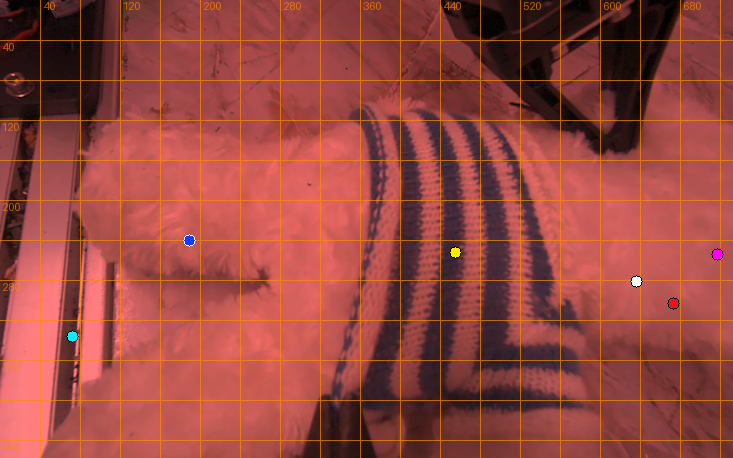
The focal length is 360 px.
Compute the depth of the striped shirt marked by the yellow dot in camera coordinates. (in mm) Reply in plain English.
The range from the camera to the striped shirt marked by the yellow dot is 125 millimetres.
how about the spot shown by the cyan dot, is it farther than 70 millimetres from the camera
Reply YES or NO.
YES
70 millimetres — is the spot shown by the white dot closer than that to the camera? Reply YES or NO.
NO
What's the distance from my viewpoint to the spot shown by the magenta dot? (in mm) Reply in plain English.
By my estimate, the spot shown by the magenta dot is 147 millimetres from the camera.
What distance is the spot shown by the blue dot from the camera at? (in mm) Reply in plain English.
Measured from the camera, the spot shown by the blue dot is 146 millimetres away.
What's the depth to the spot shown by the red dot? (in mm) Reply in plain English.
The depth of the spot shown by the red dot is 147 millimetres.
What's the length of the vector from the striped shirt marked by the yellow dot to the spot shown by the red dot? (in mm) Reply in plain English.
The vector from the striped shirt marked by the yellow dot to the spot shown by the red dot has a length of 89 millimetres.
